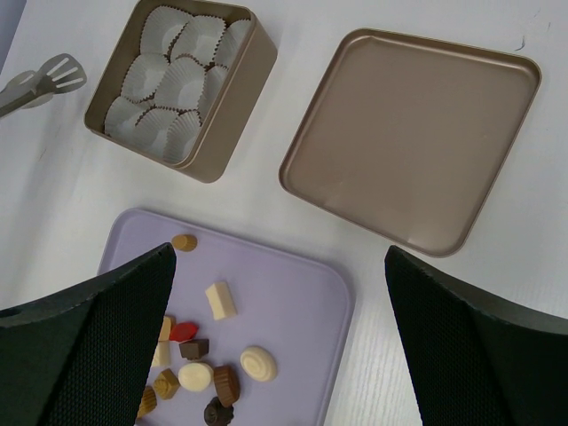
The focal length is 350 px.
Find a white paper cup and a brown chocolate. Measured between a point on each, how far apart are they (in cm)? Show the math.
White paper cup: pixel (180, 89), depth ≈ 42.9 cm
Brown chocolate: pixel (225, 379), depth ≈ 32.2 cm
Difference in the image plane ≈ 31.7 cm
Depth difference = 42.9 - 32.2 = 10.7 cm
Distance = √(difference in the image plane² + depth difference²) = √(31.7² + 10.7²) = 33.5 cm
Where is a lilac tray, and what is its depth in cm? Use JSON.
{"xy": [293, 301], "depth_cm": 33.3}
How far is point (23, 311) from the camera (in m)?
0.079
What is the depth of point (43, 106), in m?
0.555
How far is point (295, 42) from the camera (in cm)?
39.5
